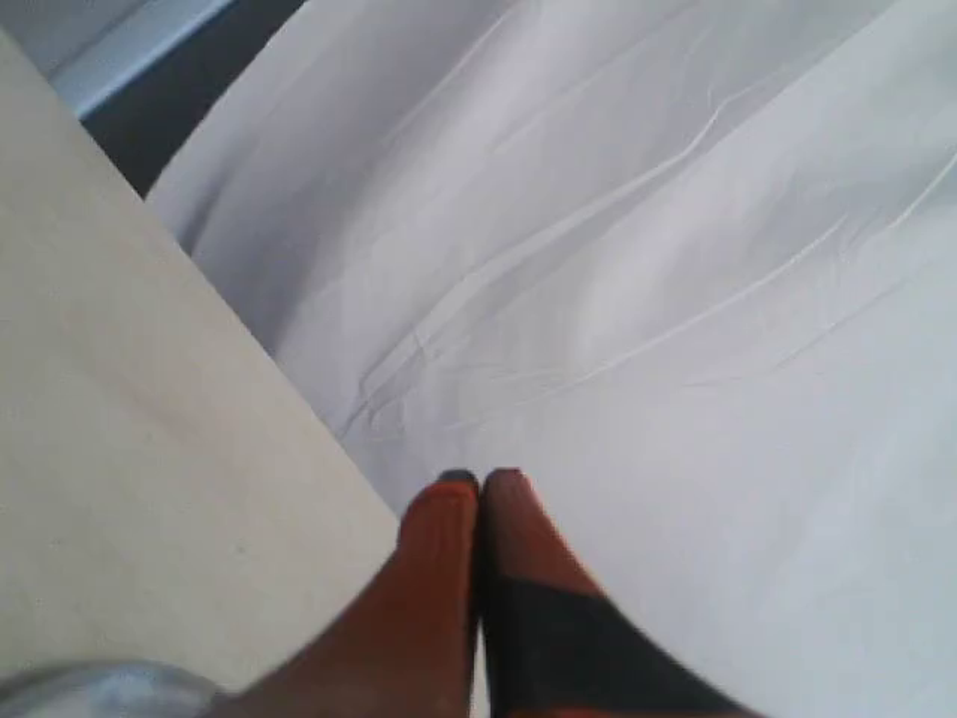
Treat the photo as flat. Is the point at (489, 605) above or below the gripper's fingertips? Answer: below
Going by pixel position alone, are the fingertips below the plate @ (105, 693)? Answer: no
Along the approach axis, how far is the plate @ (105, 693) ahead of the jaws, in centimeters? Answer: 13.5
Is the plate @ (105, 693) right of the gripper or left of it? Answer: left
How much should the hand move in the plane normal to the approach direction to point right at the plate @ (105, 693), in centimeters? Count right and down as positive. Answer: -15.6, 18.0
